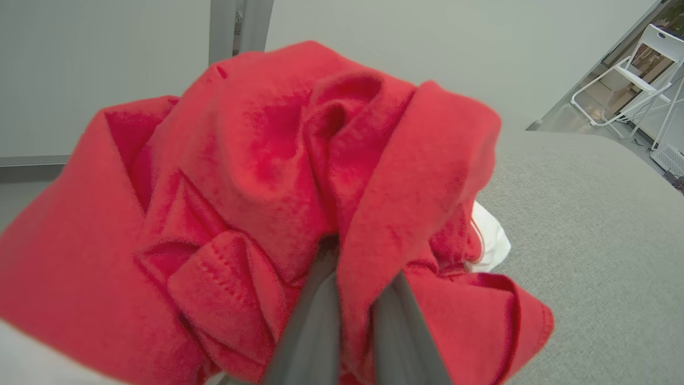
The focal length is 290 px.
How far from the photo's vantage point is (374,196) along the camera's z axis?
6.8 centimetres

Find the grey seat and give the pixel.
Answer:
(601, 264)

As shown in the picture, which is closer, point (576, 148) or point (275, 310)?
point (275, 310)

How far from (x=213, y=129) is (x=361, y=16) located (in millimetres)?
464

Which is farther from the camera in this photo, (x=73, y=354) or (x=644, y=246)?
(x=644, y=246)

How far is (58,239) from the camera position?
80mm

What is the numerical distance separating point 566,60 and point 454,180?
3.161ft

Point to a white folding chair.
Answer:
(630, 83)

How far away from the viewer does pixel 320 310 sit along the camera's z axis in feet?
0.207

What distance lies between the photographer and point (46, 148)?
16.70 inches

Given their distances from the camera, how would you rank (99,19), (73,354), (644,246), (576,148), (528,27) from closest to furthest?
(73,354)
(644,246)
(99,19)
(576,148)
(528,27)

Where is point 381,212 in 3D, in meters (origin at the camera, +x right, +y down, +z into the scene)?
(0.009, 0.005, 0.068)

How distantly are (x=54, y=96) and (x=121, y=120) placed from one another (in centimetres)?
40.7

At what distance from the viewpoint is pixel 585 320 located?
0.195 metres

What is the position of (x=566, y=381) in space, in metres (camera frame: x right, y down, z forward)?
(0.131, 0.111, 0.158)

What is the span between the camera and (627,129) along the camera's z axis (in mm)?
2492

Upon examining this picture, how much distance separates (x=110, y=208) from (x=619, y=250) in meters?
0.402

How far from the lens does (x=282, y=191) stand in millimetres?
75

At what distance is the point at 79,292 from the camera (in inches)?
2.89

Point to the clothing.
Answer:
[252, 205]
